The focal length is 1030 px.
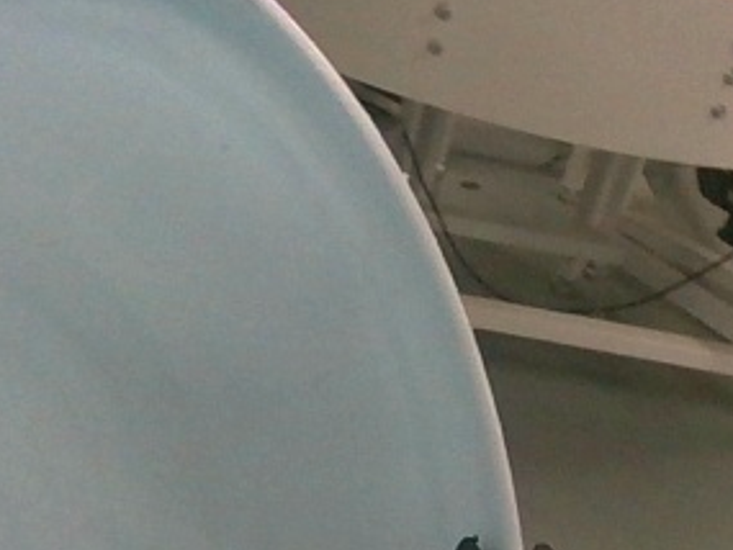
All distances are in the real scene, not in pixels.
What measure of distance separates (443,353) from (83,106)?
62mm

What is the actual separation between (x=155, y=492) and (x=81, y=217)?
0.120ft

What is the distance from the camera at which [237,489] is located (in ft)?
0.382

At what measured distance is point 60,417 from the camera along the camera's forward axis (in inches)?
5.10

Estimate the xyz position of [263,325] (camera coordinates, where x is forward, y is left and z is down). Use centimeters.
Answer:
(11.8, 1.2, 0.6)

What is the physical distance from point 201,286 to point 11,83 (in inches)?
1.65

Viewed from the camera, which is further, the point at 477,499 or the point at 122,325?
the point at 122,325

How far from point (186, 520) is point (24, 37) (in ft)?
0.219

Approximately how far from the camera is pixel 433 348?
0.103 m

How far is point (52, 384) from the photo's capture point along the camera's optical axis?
131 mm

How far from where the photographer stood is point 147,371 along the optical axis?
0.125 meters

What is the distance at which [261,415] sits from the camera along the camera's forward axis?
0.116 metres

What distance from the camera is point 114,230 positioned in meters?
0.130

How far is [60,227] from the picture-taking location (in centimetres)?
13.4

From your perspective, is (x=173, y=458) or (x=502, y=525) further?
(x=173, y=458)

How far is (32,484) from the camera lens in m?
0.130

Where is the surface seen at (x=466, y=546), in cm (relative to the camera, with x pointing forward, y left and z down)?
(9.5, -0.9, 2.6)

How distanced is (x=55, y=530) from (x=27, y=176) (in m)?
0.046

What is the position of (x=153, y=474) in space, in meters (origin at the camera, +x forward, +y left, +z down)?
(0.122, 0.025, 0.024)
